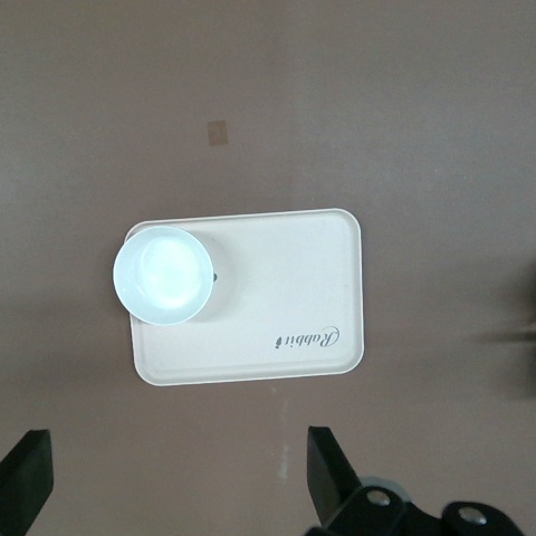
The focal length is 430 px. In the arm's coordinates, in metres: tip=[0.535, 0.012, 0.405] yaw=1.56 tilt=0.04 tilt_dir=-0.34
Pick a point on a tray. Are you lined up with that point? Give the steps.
Tray: pixel (295, 303)
Where the gripper would land: (205, 285)
Gap right in the image ≈ 0.117 m
Gap up in the image ≈ -0.033 m
Image right, in the arm's axes = (cos(yaw), sin(yaw)) = (cos(1.56), sin(1.56)) = (0.011, 1.000)
Image up, in the arm's axes = (-sin(yaw), cos(yaw)) = (-1.000, 0.011)
Move = gap right · image right + gap up · image up = 0.117 · (0.011, 1.000) + (-0.033) · (-1.000, 0.011) = (0.034, 0.117) m
Target = tip + move = (0.535, 0.012) + (0.034, 0.117) = (0.569, 0.129) m
Length of the move = √(0.034² + 0.117²) = 0.122 m
Lined up (within 0.02 m)? 0.122 ≥ 0.02, so no
